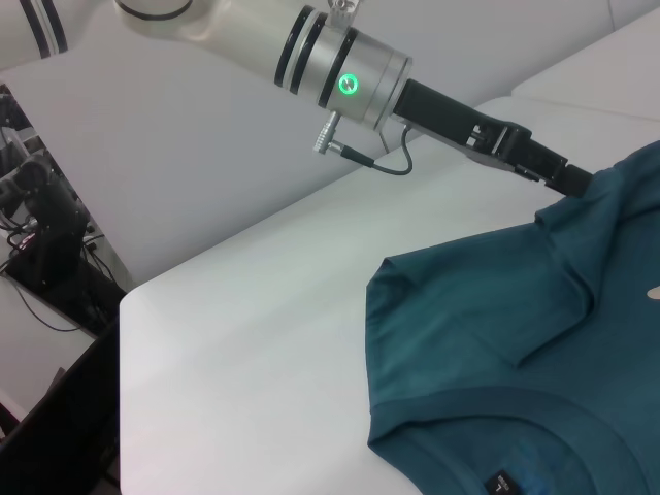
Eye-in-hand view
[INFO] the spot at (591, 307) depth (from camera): 0.431 meters
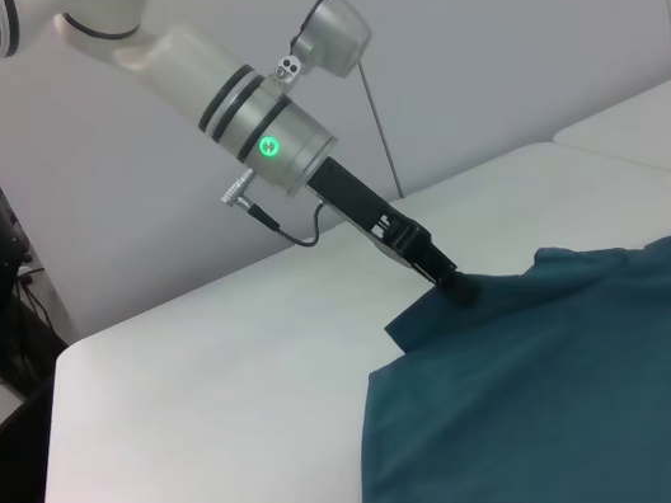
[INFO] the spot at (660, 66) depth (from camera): 1.026 meters
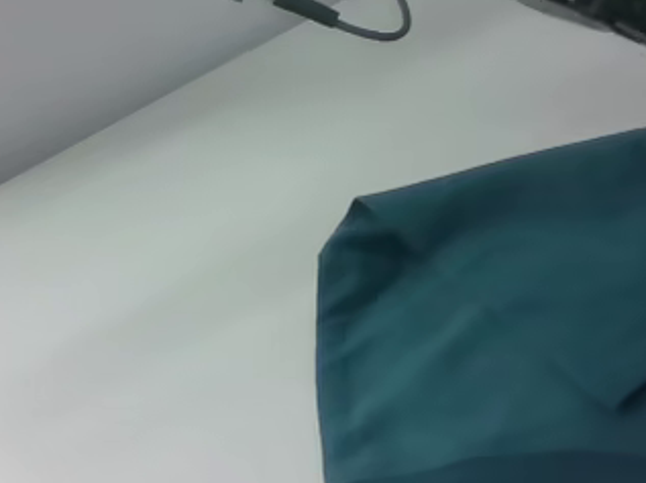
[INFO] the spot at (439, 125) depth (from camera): 0.672 meters
